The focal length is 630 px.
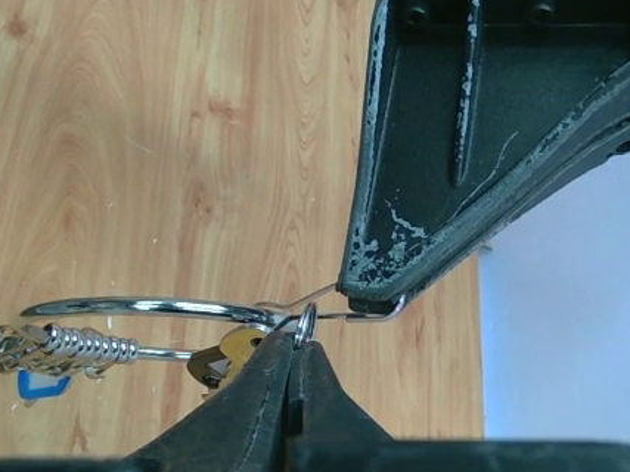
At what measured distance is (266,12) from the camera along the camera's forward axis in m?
0.61

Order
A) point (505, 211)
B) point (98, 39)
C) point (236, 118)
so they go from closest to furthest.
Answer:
point (505, 211), point (98, 39), point (236, 118)

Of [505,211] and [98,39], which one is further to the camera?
[98,39]

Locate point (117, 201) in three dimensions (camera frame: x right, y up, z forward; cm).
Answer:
(-13.6, 2.3, 43.8)

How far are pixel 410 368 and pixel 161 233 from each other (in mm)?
316

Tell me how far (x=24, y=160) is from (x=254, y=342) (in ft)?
0.99

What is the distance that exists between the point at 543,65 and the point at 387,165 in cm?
4.3

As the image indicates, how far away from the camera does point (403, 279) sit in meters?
0.14

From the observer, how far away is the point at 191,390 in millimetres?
445

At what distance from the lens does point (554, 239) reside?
2.537 ft

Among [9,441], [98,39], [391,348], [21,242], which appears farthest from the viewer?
[391,348]

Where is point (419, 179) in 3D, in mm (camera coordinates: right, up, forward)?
(25, 13, 151)

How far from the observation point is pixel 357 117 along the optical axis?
2.240 feet

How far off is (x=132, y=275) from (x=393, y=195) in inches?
12.55

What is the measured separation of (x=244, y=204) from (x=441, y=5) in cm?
38.2

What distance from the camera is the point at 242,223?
52.0 cm

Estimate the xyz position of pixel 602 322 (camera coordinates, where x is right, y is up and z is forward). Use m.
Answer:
(0.323, -0.097, 0.702)

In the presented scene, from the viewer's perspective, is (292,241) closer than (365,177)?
No

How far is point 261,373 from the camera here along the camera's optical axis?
116 mm

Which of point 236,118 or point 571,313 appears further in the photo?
point 571,313

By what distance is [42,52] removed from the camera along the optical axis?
42.2cm

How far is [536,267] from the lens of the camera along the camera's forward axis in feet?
2.55

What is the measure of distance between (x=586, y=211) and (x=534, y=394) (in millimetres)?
226
